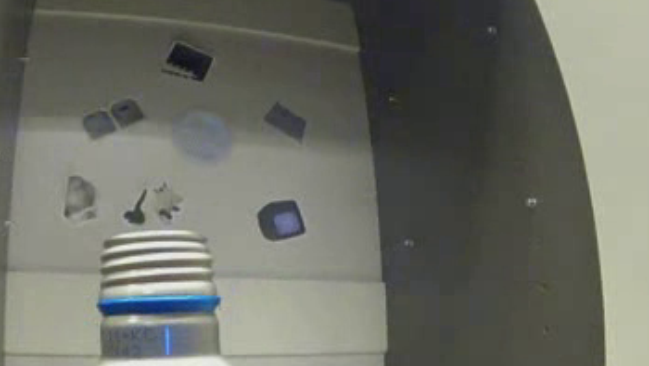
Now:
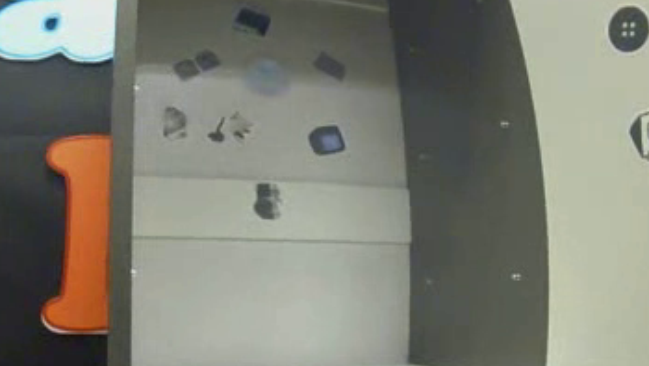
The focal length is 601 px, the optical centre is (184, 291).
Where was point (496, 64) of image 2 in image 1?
[517, 115]
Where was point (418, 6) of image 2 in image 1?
[398, 42]
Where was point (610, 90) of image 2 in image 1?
out of view
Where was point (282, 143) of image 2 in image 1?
[222, 225]
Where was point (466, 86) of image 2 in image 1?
[471, 145]
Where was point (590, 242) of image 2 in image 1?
out of view
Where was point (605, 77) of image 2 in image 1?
out of view
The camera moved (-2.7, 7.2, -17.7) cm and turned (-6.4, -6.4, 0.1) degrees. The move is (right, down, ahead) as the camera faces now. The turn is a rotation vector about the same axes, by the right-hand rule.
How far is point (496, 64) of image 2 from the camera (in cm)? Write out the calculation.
In image 1: (517, 115)
Lens distortion: too large to triangulate
Depth ≈ 50.9 cm
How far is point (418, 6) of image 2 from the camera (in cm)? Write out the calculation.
In image 1: (398, 42)
Lens distortion: too large to triangulate
Depth ≈ 65.0 cm
